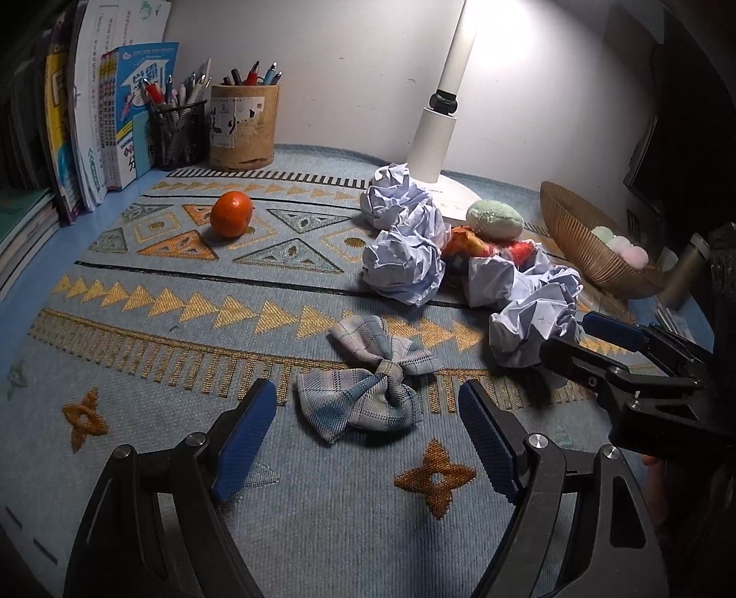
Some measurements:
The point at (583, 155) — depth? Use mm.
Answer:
359
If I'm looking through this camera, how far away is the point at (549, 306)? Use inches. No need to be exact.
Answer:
6
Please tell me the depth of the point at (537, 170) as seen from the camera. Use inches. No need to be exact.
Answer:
16
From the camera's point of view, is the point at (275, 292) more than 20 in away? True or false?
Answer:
false
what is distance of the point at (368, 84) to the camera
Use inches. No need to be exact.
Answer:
12
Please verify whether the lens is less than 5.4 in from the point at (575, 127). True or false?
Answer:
false
